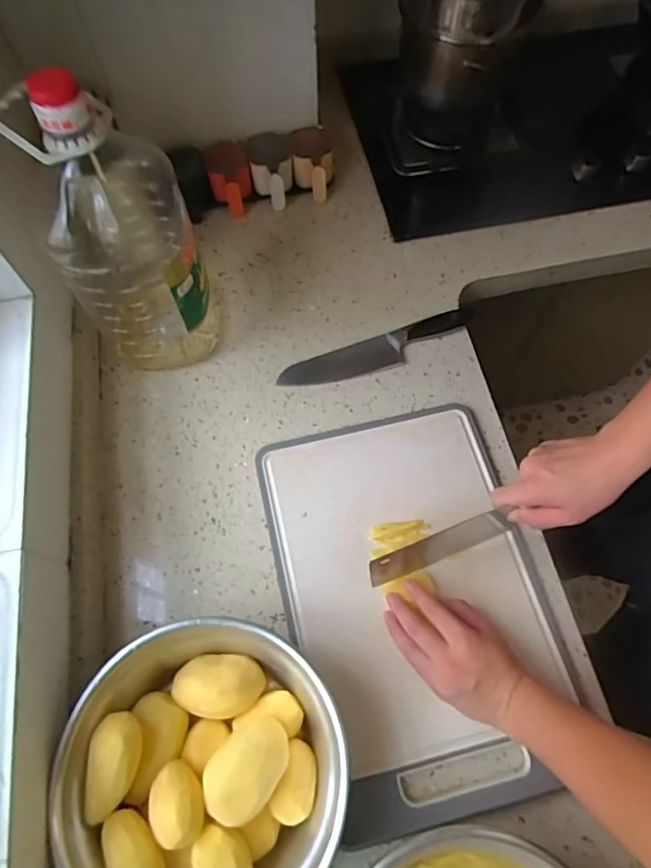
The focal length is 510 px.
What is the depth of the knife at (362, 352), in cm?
70.7
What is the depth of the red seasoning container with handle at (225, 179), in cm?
80.6
